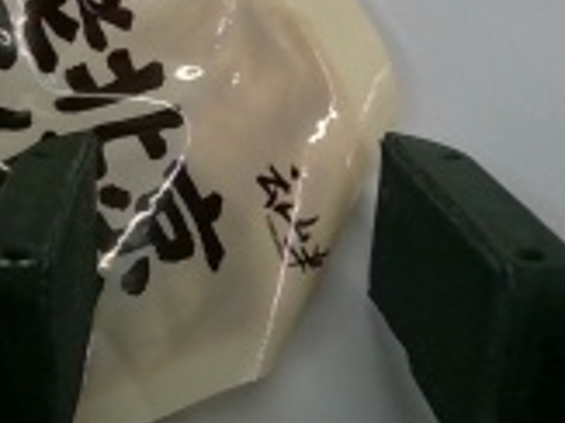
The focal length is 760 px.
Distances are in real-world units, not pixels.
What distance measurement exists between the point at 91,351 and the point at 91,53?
4.6 centimetres

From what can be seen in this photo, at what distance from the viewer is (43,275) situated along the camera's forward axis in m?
0.065

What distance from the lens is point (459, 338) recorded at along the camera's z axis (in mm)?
77

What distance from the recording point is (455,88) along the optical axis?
127 millimetres

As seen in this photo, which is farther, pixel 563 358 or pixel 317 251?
pixel 317 251

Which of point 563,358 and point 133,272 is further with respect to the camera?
point 133,272

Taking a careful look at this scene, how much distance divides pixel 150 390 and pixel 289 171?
3.6 centimetres

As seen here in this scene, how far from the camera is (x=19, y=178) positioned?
8.0cm

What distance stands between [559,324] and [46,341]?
0.046m

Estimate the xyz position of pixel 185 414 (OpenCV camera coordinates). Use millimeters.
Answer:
(-14, 28, 106)

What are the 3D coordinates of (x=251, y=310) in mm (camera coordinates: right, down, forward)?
(-5, 13, 104)

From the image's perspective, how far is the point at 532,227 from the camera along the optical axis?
76mm

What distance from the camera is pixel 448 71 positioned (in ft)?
0.418

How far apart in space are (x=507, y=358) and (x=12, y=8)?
3.52 inches

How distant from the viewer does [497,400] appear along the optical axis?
7.3 centimetres

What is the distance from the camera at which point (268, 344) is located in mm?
102

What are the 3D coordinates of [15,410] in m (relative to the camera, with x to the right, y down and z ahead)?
(-0.025, 0.018, 0.068)

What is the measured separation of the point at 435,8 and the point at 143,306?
0.233ft

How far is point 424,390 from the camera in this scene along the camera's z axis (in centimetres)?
8.5
